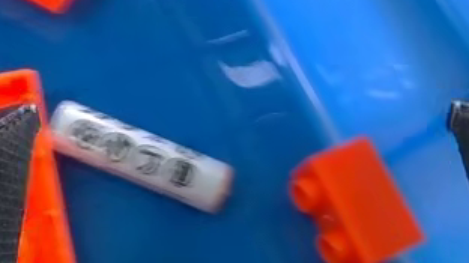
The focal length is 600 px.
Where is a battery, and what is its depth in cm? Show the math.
Pixel: (140, 155)
Opposite edges: (52, 121), (229, 193)
Span in pixels = sqrt((229 - 52)^2 + (193 - 121)^2) = 191 px
Physical span ≈ 4.9 cm
Distance = focal length * physical span / span in pixels = 600 * 4.9 / 191 = 15.4 cm
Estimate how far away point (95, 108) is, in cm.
16.0
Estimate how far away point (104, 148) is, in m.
0.149
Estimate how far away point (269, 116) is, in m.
0.169
